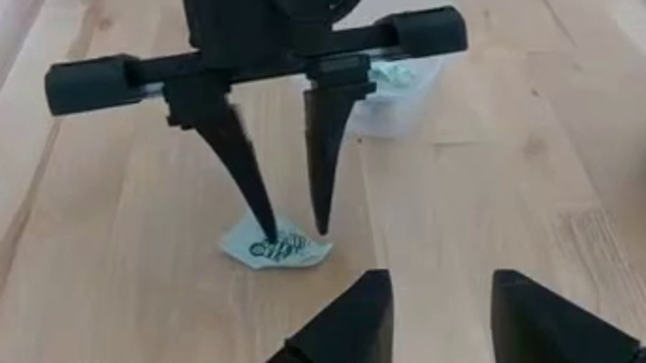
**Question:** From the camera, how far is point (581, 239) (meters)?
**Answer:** About 0.328 meters

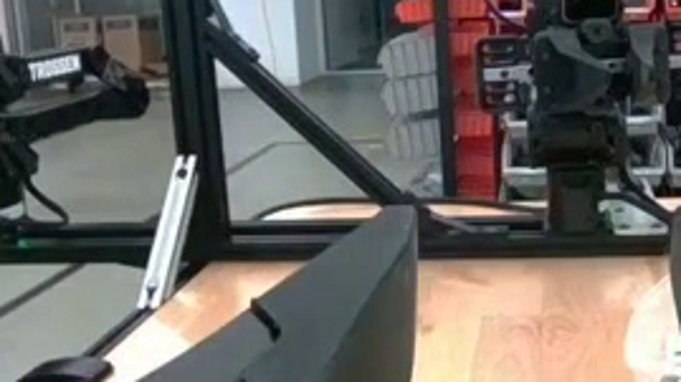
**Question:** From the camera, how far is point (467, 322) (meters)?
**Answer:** About 0.634 meters

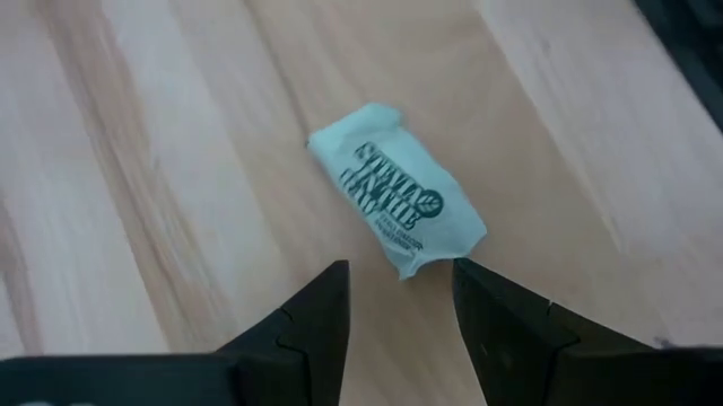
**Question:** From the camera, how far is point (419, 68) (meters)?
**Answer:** About 0.125 meters

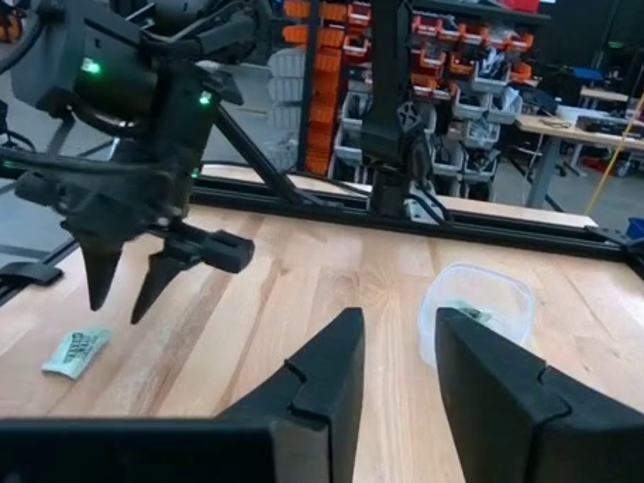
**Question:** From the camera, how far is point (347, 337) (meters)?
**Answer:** About 0.086 meters

